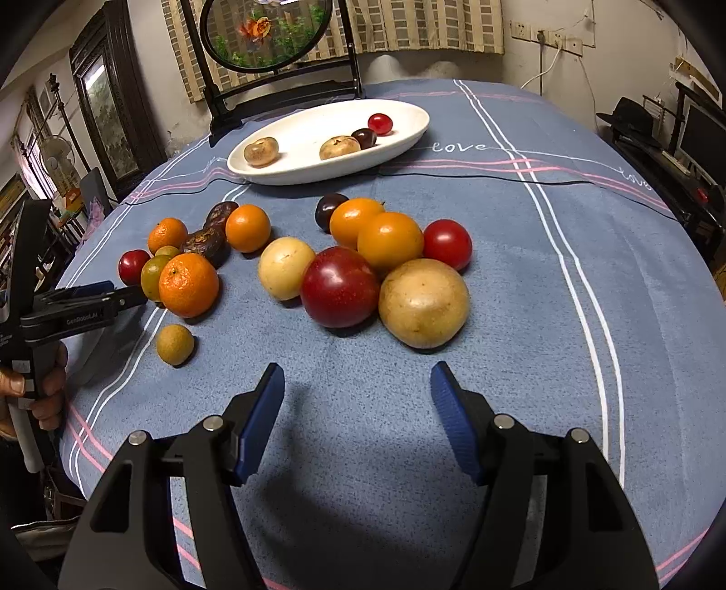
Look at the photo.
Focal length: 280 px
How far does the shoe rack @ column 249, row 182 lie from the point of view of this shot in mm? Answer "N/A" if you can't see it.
N/A
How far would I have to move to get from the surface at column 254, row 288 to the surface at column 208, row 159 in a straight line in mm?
405
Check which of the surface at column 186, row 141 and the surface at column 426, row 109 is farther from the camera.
surface at column 186, row 141
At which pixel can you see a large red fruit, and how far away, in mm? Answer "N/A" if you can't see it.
column 339, row 287, 131 millimeters
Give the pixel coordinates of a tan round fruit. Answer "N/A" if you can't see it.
column 423, row 302
